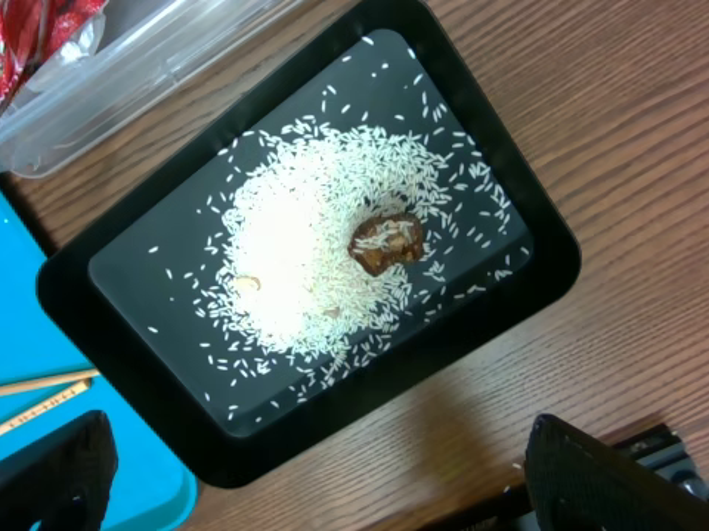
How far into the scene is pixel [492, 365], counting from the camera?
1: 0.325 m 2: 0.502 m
1
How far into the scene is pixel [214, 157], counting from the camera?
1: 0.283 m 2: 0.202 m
1
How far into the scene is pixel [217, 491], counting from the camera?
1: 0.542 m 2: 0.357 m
2
